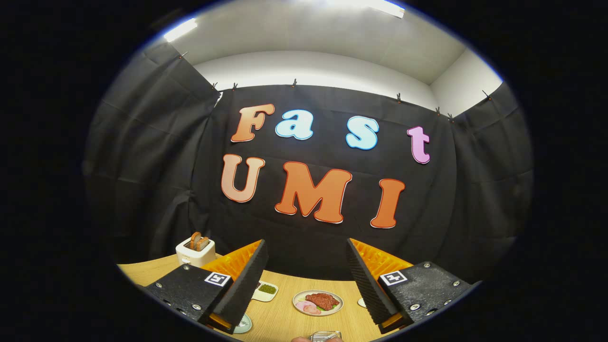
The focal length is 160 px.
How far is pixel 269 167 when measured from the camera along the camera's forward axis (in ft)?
2.80

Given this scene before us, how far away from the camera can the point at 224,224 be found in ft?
2.77

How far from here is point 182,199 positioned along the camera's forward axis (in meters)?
0.79

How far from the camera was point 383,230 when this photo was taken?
727mm

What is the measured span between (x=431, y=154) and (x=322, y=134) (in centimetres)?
71.0

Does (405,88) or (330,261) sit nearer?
(330,261)

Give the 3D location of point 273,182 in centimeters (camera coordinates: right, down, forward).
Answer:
(-19.2, 3.2, 83.6)

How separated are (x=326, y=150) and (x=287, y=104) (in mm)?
461

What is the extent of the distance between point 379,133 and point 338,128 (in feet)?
0.79

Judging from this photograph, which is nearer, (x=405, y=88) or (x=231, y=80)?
(x=405, y=88)

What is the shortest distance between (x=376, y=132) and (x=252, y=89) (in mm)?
995

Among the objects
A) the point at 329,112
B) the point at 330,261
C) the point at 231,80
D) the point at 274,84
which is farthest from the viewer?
the point at 231,80

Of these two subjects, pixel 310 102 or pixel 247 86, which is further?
pixel 247 86

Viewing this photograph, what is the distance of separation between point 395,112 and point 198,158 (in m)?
1.38

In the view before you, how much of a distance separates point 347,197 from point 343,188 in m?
0.06

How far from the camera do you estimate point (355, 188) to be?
77.9 centimetres

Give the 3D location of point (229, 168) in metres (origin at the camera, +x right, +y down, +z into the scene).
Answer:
(-0.490, -0.062, 0.880)

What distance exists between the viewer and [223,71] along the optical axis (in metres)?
1.17

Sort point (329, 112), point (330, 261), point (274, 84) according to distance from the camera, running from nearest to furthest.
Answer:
point (330, 261) → point (329, 112) → point (274, 84)

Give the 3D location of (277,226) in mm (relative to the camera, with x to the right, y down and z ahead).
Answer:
(-168, 309, 795)

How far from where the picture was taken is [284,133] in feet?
2.87

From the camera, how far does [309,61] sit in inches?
41.52

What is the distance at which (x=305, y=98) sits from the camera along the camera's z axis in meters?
0.91
